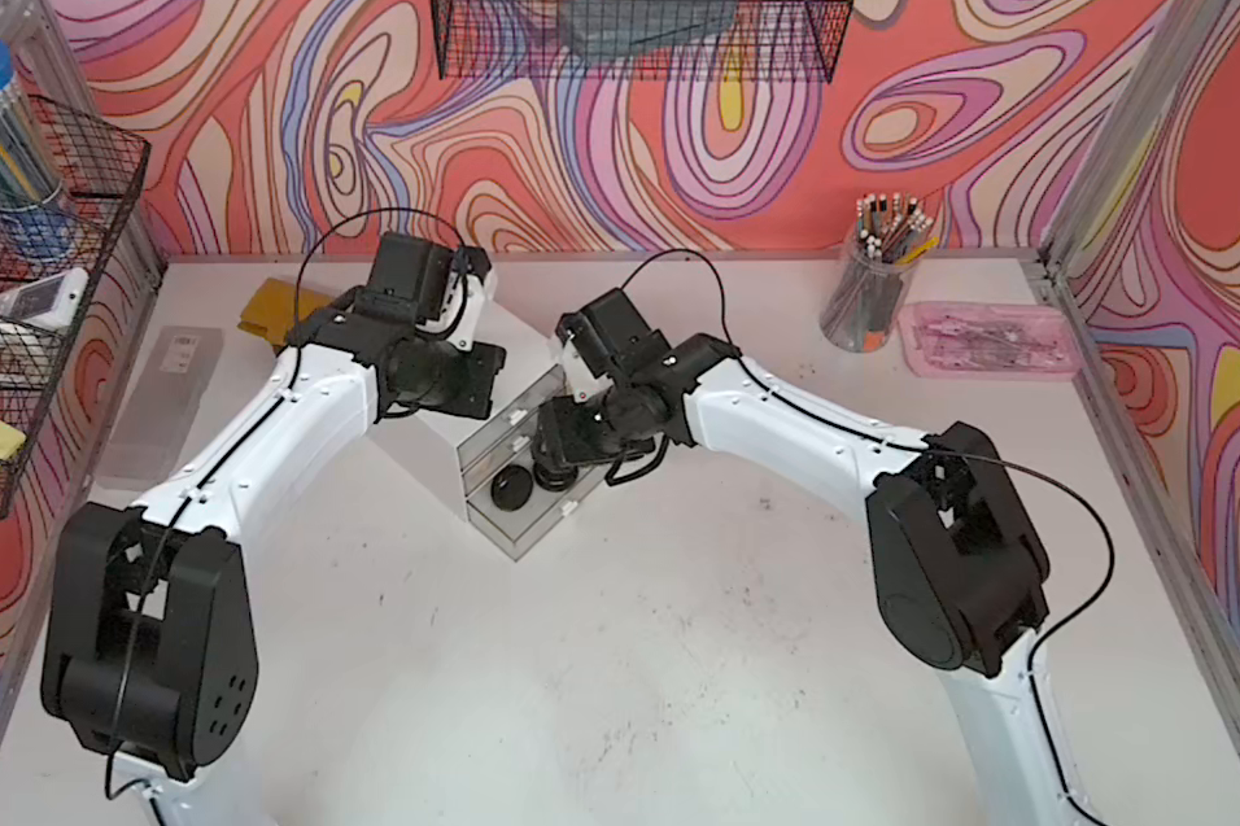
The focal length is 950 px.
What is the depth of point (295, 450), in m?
0.557
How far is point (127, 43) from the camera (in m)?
1.026
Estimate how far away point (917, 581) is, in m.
0.553
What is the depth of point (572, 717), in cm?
86.8
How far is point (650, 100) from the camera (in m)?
1.104
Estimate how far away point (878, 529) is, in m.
0.561
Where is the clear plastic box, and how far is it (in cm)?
(184, 358), 109.0 cm
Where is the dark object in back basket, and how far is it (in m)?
(675, 5), 0.892 m
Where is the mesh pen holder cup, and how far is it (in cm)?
(865, 300), 108.4 cm
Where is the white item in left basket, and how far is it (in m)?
(52, 302), 0.741 m
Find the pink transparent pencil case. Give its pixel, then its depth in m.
(941, 340), 1.133 m
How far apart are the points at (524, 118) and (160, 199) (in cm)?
47.2
